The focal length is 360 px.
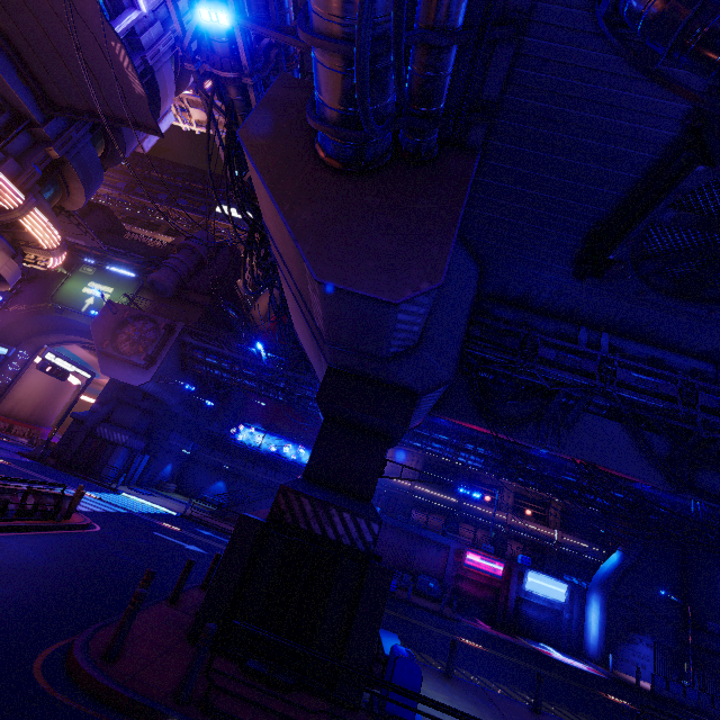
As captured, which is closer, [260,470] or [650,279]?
[650,279]

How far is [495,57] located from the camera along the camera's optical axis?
7188 millimetres

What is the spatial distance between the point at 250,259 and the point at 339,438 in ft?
34.5

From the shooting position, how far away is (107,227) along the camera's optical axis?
44812mm

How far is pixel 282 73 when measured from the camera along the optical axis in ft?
32.7

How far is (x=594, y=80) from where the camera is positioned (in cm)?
730

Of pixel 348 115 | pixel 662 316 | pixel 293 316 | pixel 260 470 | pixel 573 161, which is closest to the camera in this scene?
pixel 348 115

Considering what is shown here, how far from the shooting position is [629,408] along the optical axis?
1198 cm

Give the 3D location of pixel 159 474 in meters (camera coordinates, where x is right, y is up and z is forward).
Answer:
(-19.26, -10.95, 34.53)

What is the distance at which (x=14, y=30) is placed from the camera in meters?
10.4

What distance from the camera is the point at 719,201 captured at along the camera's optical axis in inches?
313

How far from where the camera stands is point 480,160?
9.48m

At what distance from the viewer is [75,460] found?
91.6ft

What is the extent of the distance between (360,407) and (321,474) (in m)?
2.24

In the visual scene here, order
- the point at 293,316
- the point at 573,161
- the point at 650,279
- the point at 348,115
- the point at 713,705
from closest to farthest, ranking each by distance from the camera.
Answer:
the point at 348,115, the point at 573,161, the point at 650,279, the point at 293,316, the point at 713,705

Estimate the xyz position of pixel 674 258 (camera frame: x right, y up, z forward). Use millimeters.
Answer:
(7895, 2556, 9039)

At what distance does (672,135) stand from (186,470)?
43316mm

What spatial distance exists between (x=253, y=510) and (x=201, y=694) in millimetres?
26964

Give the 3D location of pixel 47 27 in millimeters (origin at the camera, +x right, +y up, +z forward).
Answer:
(-8733, 9299, 10070)

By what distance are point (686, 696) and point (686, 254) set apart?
29859 mm

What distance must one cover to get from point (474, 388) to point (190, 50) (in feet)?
47.9

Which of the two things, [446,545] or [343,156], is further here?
[446,545]

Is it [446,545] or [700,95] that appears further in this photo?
[446,545]
